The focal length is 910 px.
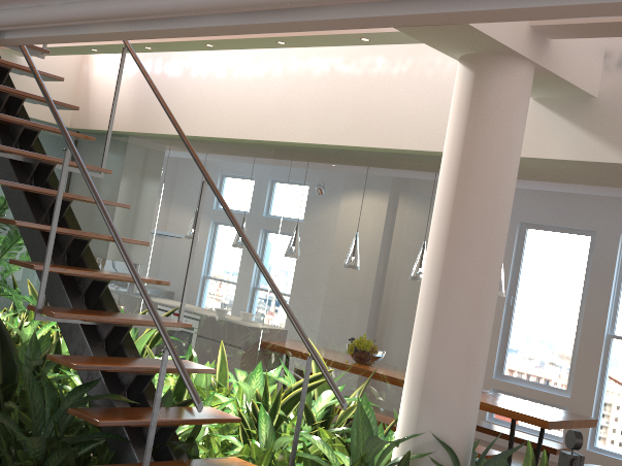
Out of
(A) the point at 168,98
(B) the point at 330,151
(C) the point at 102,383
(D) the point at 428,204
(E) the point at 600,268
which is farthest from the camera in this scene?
(E) the point at 600,268

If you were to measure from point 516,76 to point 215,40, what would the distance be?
192 cm

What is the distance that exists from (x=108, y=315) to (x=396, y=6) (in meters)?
2.01

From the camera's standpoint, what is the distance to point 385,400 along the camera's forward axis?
17.1 ft

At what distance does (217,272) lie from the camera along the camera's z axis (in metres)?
6.18

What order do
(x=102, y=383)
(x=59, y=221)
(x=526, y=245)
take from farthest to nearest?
(x=526, y=245), (x=59, y=221), (x=102, y=383)

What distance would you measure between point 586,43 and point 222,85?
2618mm

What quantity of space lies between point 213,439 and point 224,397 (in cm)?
57

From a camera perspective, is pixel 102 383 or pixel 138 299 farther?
pixel 138 299

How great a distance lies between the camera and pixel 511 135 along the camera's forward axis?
3.98 m

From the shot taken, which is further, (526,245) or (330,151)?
(526,245)

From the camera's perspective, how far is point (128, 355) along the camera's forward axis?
156 inches

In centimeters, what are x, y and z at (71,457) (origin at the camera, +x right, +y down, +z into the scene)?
(-93, 87, 352)

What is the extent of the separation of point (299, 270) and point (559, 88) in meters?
2.02

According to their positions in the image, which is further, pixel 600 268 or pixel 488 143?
pixel 600 268

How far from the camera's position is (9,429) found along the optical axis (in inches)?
141

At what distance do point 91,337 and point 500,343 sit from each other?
22.2ft

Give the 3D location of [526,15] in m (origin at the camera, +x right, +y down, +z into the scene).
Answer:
(0.53, -0.54, 2.32)

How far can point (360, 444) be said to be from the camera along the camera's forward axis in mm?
3907

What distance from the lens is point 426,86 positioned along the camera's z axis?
5.13 metres

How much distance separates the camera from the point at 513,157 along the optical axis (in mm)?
3993

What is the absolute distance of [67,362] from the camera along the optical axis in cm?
350

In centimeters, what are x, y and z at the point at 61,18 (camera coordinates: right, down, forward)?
(-91, -78, 324)
